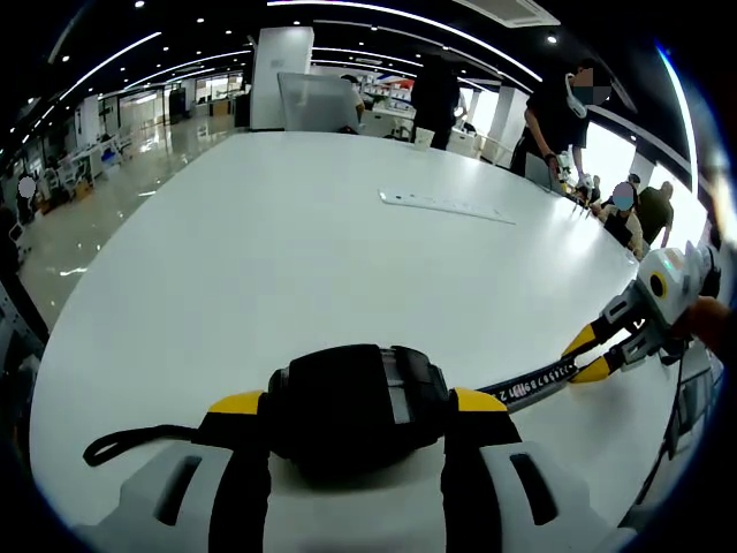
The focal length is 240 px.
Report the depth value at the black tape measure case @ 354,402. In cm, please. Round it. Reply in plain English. 7 cm from the camera.
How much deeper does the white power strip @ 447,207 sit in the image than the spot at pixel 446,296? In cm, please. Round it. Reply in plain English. That's about 18 cm.
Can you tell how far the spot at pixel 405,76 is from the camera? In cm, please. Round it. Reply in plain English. That's 424 cm.
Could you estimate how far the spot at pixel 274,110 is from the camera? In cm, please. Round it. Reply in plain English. Approximately 366 cm.
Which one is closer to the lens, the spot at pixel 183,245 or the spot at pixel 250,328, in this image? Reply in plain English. It's the spot at pixel 250,328.
